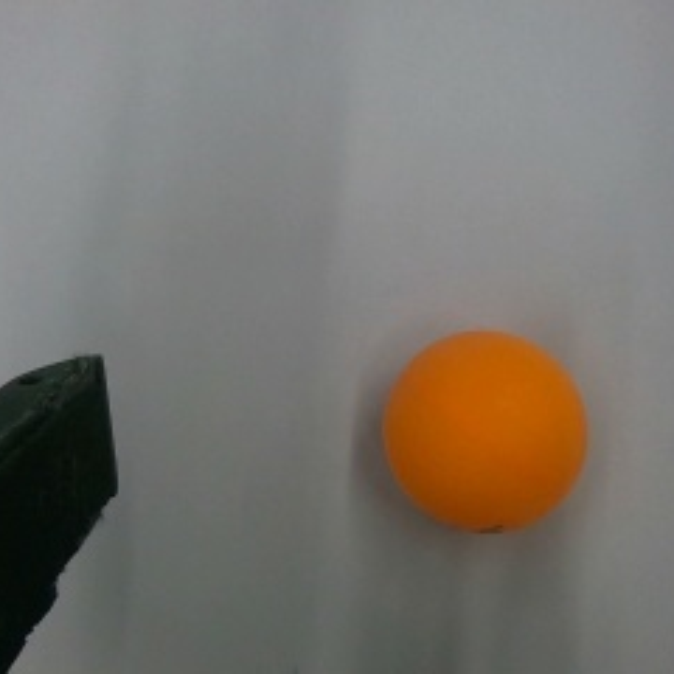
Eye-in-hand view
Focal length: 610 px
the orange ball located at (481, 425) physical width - 39 millimetres
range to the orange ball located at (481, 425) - 112 millimetres
